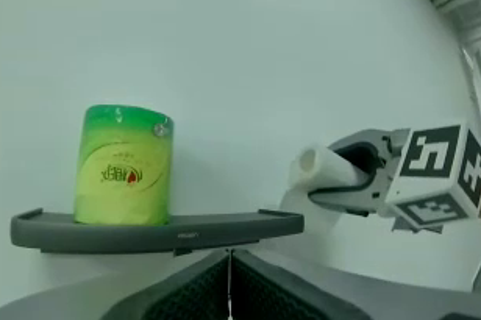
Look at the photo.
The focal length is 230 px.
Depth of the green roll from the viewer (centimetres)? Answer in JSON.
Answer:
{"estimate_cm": 18.5}
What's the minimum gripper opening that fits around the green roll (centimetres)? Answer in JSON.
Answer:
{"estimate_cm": 8.0}
